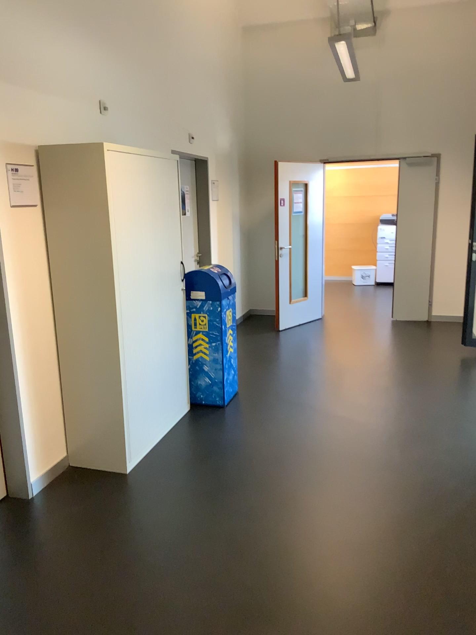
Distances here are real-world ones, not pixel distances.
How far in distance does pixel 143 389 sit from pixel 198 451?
0.54 meters

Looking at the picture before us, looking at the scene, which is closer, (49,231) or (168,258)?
(49,231)

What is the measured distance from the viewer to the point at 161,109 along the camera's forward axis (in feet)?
14.9

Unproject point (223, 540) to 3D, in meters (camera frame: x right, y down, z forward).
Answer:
(-0.07, 1.09, 2.50)

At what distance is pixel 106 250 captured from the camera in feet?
9.45

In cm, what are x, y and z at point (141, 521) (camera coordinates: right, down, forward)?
(-48, 106, 267)

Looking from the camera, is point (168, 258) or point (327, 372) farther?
point (327, 372)

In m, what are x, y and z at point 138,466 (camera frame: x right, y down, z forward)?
(-0.60, 0.95, 3.23)

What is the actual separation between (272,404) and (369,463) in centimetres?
113

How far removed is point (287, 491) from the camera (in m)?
2.90

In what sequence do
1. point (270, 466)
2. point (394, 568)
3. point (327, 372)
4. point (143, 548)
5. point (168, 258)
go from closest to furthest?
point (394, 568) → point (143, 548) → point (270, 466) → point (168, 258) → point (327, 372)

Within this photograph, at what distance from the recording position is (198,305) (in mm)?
3953

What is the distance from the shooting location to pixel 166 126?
15.2 feet

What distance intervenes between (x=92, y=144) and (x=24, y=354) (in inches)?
47.3

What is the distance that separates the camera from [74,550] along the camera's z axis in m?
2.45

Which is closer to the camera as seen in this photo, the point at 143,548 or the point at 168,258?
the point at 143,548

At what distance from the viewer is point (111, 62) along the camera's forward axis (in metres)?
3.61

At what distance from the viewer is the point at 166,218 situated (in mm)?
3557

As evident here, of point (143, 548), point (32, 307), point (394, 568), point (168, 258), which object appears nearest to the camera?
point (394, 568)

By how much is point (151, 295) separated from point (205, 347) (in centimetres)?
75

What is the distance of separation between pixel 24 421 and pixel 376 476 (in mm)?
1989

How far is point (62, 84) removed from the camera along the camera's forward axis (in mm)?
3051

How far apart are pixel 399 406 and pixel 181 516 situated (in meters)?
2.02
